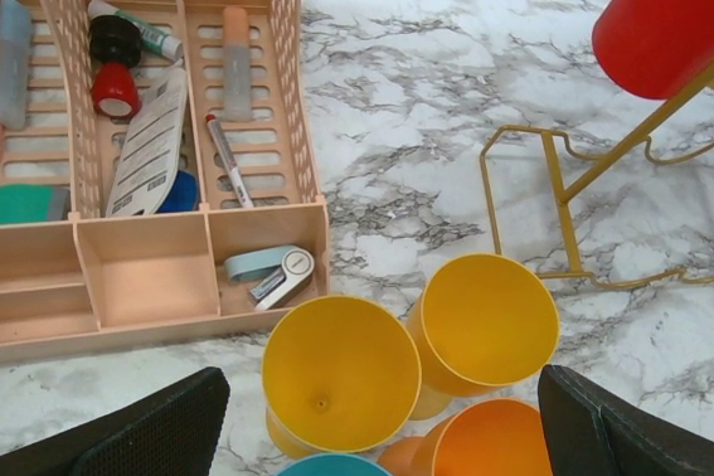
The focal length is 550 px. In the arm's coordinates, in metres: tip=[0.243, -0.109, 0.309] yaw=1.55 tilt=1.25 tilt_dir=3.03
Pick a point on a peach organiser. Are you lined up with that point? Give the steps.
Peach organiser: pixel (122, 270)
Where the gripper would land if it went straight down: (321, 440)
Error right in the picture ≈ -0.139 m
Error up in the picture ≈ 0.137 m
Picture right, in the arm's axes = (cos(yaw), sin(yaw)) = (cos(1.55), sin(1.55)) = (0.021, 1.000)
Picture up, in the arm's axes = (-sin(yaw), cos(yaw)) = (-1.000, 0.021)
Move = error right · picture right + error up · picture up = -0.139 · (0.021, 1.000) + 0.137 · (-1.000, 0.021) = (-0.140, -0.136) m
New position = tip + move = (0.243, -0.109) + (-0.140, -0.136) = (0.103, -0.245) m
Length of the move = √((-0.140)² + (-0.136)²) = 0.195 m
Lined up (within 0.02 m)? 0.195 ≥ 0.02, so no
